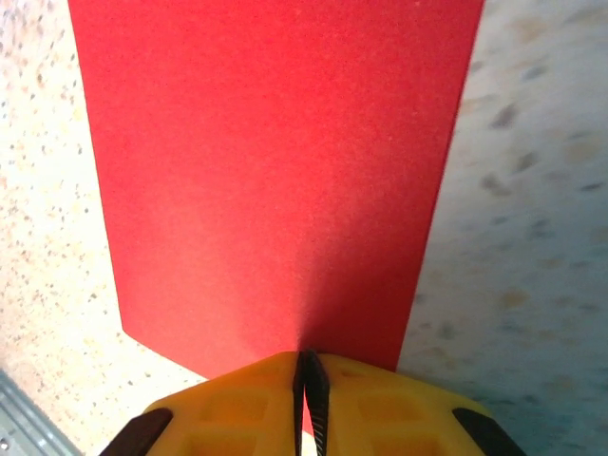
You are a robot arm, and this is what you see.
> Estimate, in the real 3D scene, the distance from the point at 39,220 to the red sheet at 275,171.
~12.6 centimeters
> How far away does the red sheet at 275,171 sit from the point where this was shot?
~7.8 centimeters
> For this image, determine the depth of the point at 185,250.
~10.2 centimeters
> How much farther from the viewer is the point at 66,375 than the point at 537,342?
~13.0 centimeters
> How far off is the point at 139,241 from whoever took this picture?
~11.3 centimeters
